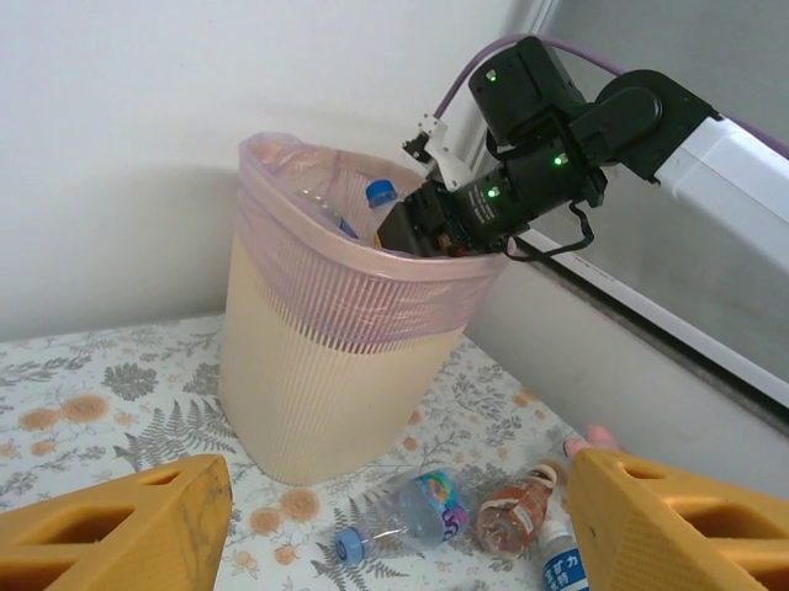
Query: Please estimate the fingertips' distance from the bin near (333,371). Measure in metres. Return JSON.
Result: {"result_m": 0.350}
